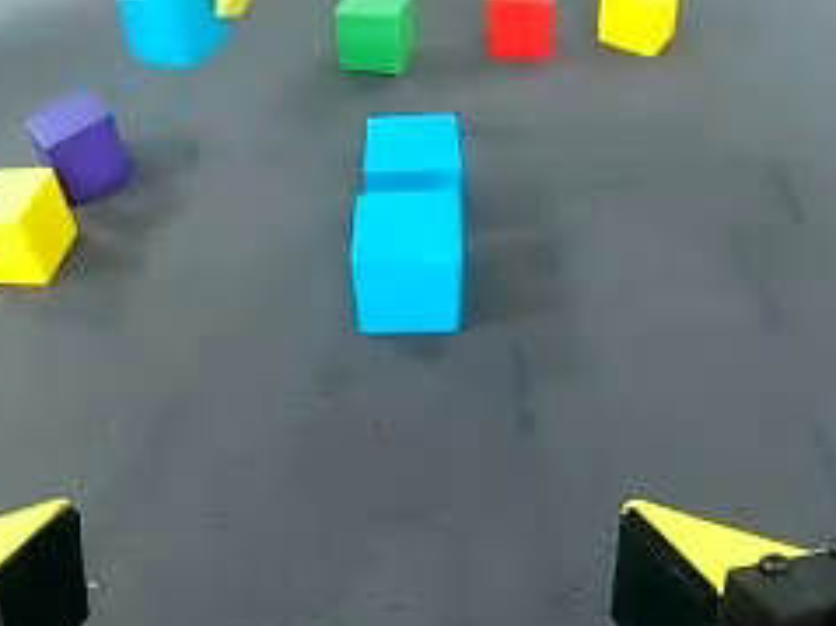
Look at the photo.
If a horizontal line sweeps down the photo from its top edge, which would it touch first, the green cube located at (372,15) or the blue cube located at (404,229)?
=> the green cube
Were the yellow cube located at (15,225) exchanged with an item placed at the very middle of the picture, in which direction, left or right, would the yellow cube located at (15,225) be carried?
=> right
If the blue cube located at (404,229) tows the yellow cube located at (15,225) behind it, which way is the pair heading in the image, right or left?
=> right
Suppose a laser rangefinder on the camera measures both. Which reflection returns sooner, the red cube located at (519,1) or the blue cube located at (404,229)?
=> the blue cube
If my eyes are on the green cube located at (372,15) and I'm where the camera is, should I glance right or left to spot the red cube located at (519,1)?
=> right
